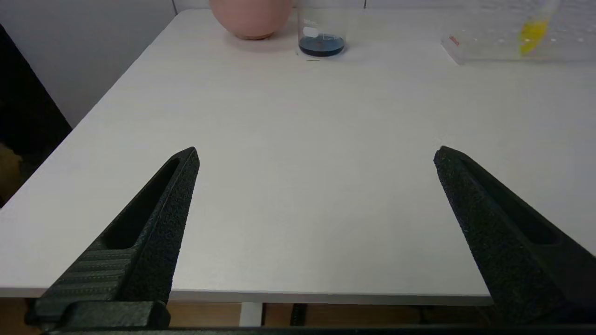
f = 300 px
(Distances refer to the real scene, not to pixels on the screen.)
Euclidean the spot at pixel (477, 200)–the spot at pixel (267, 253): 16.6 cm
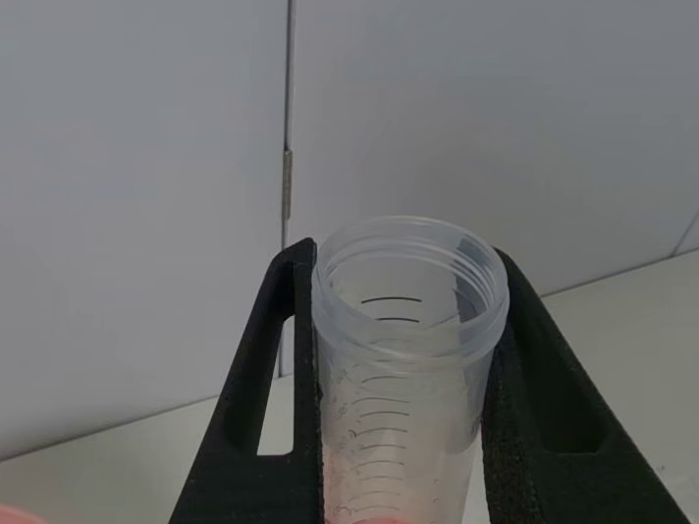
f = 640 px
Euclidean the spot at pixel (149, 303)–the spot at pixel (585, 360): 33.6 cm
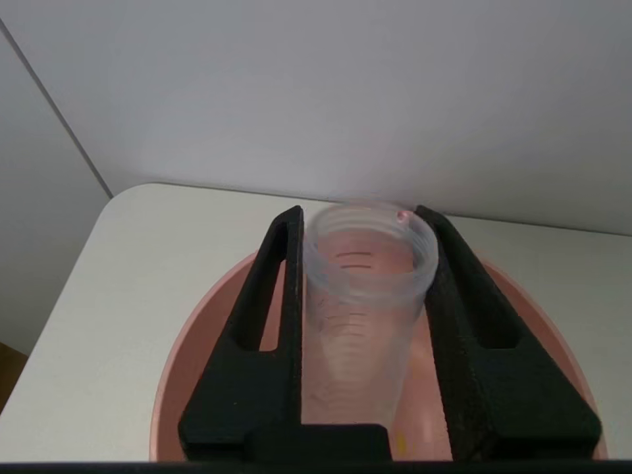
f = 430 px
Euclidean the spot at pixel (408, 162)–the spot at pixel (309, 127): 6.0 cm
